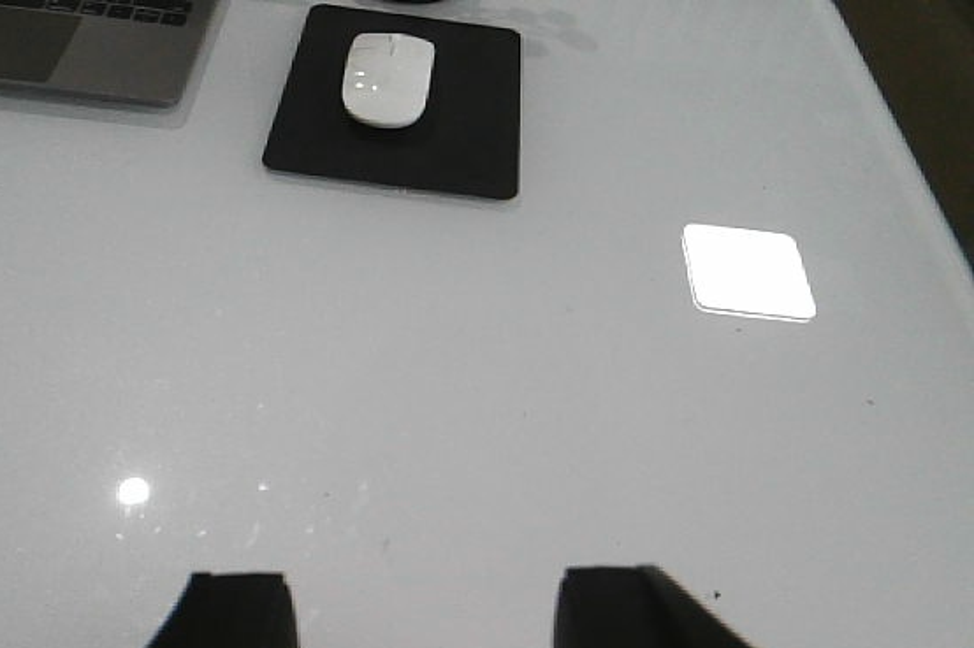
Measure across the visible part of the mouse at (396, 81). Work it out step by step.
True span ~ 5.5 cm
Endpoints: (345, 74), (427, 86)
Span in the image = sqrt((427 - 345)**2 + (86 - 74)**2) = 83 px
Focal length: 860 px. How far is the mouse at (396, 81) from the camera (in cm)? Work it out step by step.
Distance = focal length * true span / span in the image = 860 * 5.5 / 83 = 57.0 cm
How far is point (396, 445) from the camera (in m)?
0.424
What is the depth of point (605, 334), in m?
0.483
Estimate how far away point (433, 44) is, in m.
0.611
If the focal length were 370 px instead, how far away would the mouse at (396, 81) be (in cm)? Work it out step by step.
Distance = focal length * true span / span in the image = 370 * 5.5 / 83 = 24.5 cm
